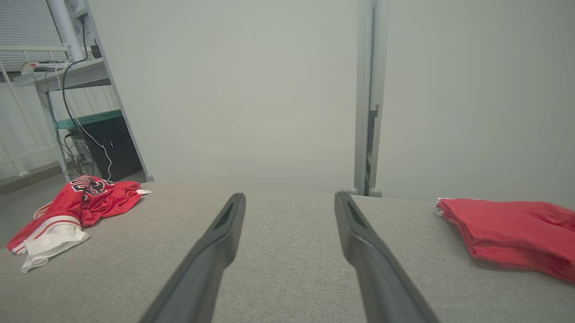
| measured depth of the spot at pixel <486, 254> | 23.4 cm |
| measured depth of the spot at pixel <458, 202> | 31.3 cm |
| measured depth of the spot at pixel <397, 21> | 52.2 cm |
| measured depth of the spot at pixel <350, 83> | 61.1 cm |
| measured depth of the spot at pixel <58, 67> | 105.8 cm |
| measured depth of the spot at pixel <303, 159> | 75.5 cm |
